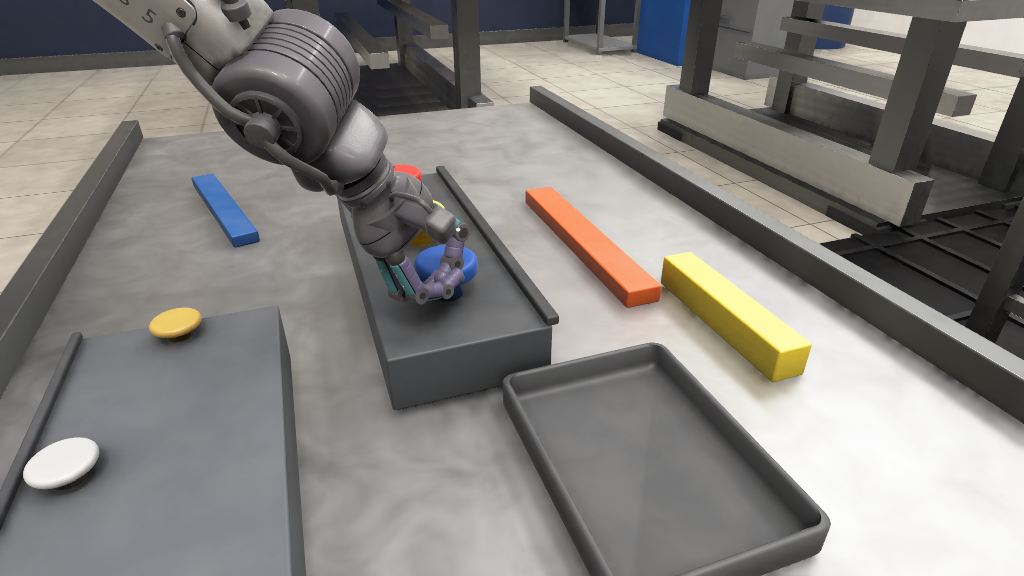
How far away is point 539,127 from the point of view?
1048 millimetres

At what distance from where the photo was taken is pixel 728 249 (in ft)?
2.141

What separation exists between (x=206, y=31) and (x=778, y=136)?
9.846ft

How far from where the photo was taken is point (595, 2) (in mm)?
6575

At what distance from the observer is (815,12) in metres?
3.493

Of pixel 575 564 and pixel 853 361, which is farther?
pixel 853 361

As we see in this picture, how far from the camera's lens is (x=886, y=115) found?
2349 millimetres

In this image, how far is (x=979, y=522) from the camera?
354mm

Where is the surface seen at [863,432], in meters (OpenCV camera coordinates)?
(0.239, 0.098, 0.417)

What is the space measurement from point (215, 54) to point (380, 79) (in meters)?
4.690

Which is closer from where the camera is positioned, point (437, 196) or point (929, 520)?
point (929, 520)

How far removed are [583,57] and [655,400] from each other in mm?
5818

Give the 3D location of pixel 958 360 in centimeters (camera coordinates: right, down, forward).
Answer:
(33.5, 5.4, 45.9)

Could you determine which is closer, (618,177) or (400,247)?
(400,247)

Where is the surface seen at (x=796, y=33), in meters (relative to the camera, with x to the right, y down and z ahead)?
(1.657, -1.482, 3.569)

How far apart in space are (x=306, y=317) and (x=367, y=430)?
0.164 m

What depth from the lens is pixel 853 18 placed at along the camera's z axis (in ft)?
21.808

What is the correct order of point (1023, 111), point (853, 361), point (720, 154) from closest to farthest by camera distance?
point (853, 361), point (1023, 111), point (720, 154)

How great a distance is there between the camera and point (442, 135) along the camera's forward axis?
3.314 ft

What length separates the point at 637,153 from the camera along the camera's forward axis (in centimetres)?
84.6

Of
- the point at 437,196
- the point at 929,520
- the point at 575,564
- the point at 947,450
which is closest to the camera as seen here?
the point at 575,564

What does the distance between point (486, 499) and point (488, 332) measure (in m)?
0.116

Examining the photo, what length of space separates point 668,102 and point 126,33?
15.516ft
